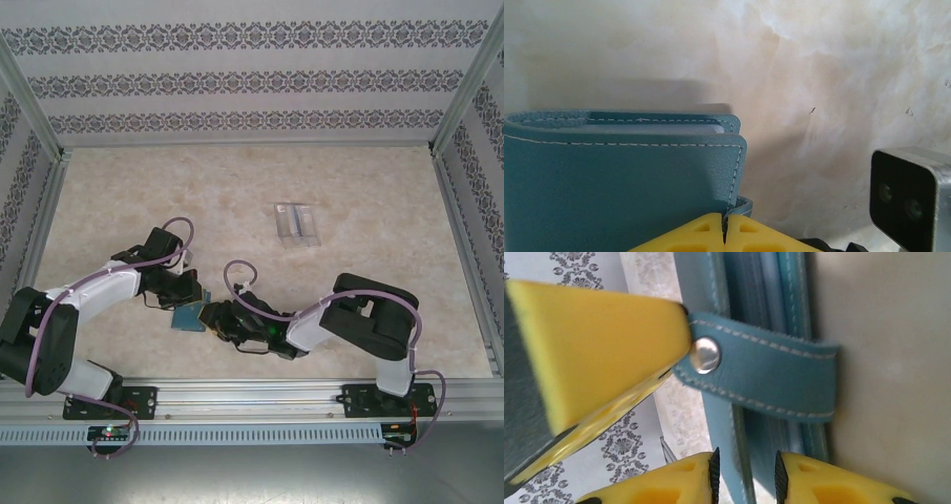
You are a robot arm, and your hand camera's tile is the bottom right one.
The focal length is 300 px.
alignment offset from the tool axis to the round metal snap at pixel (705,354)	11 millimetres to the left and 38 millimetres up
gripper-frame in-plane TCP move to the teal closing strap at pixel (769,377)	5 millimetres to the right and 34 millimetres up
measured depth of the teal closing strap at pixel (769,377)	76 millimetres
